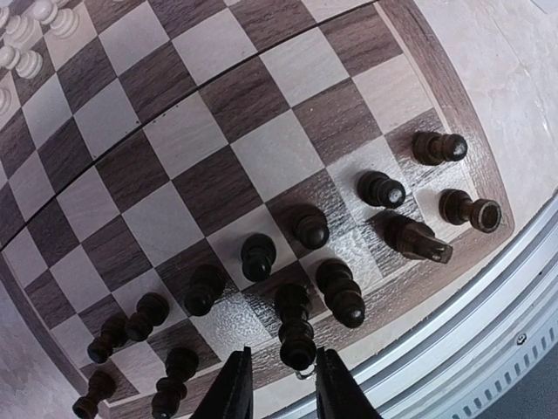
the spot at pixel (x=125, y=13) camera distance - 12 centimeters.
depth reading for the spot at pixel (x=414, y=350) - 17 centimeters.
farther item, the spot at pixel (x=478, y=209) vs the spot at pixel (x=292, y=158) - The spot at pixel (x=292, y=158).
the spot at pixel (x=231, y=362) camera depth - 8 centimeters.
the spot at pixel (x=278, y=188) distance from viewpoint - 13 centimeters.
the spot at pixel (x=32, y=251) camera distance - 13 centimeters.
